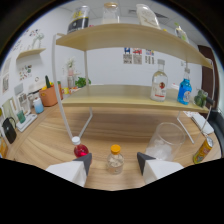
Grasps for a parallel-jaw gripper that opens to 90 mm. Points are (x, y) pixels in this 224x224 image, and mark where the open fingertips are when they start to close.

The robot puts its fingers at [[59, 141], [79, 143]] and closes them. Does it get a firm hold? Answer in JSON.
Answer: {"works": false, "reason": "finger_hits_object"}

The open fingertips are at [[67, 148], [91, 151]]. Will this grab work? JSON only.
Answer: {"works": true}

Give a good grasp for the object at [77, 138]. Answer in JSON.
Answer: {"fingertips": [[77, 154], [81, 142]]}

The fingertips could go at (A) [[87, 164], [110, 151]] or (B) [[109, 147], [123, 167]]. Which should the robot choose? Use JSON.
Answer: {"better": "B", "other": "finger_hits_object"}

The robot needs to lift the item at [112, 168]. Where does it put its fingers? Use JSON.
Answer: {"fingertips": [[104, 165], [125, 150]]}

